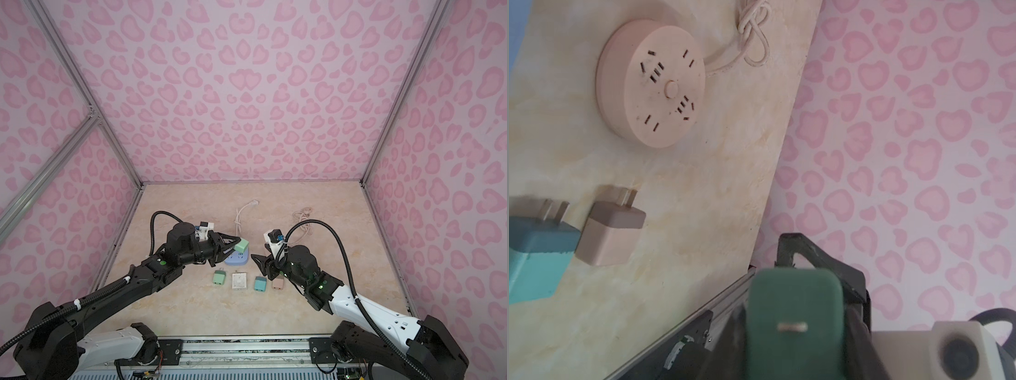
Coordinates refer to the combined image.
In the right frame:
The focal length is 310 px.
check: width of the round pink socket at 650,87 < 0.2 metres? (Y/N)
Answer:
Y
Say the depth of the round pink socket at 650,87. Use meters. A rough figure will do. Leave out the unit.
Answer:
0.25
